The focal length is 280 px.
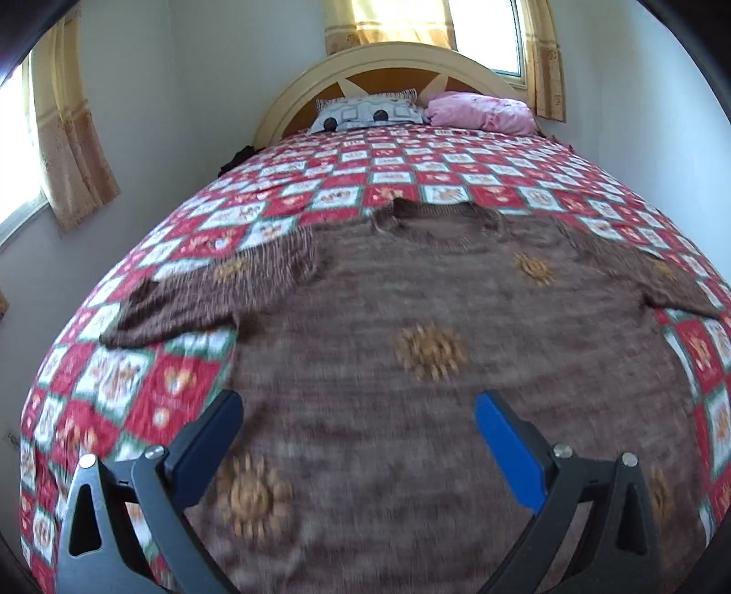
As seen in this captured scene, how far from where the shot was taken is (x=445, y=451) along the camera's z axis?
5.84 inches

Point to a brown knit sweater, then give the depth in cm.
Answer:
(434, 366), 19.6 cm

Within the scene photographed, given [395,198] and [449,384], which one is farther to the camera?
[395,198]

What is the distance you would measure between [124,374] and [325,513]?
262mm

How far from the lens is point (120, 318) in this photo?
0.899 feet

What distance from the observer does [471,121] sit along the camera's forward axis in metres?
1.035

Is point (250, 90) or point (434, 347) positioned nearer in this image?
point (434, 347)

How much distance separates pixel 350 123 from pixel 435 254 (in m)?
1.299

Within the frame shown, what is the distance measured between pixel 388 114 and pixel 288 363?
1426 millimetres

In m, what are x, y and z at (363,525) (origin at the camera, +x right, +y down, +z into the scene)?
(0.004, 0.119, 0.123)

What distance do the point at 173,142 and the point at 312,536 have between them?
2.103m

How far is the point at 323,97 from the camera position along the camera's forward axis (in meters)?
1.345

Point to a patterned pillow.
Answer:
(366, 112)

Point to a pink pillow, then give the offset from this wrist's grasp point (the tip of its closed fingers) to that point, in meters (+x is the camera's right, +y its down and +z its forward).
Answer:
(480, 110), offset (0.601, -1.018, 0.874)

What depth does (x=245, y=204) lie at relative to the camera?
1.746 ft

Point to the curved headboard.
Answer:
[389,60]

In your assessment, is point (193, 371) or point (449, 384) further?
point (193, 371)

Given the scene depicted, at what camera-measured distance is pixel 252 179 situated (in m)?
0.728

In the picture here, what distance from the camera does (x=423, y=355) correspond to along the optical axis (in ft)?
0.670

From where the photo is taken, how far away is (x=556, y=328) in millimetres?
196

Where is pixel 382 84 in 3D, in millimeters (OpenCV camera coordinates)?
(151, -1353, 1258)
